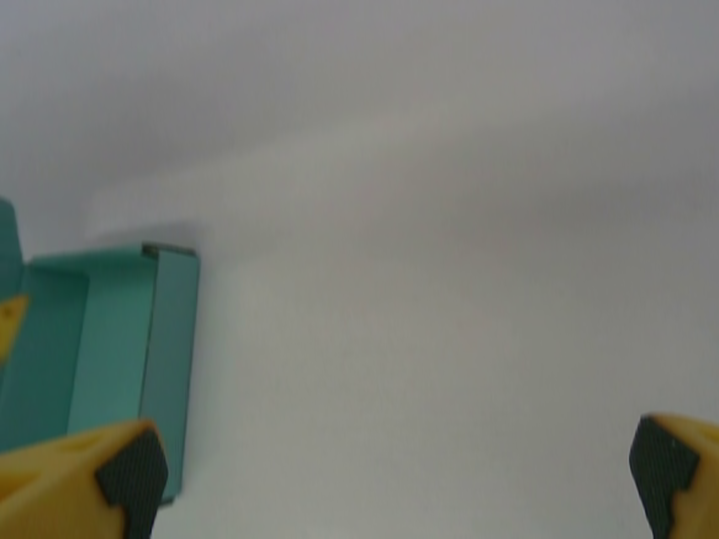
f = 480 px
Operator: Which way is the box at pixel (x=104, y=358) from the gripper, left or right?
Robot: left
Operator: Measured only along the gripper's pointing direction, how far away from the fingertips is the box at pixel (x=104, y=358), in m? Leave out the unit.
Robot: 0.185
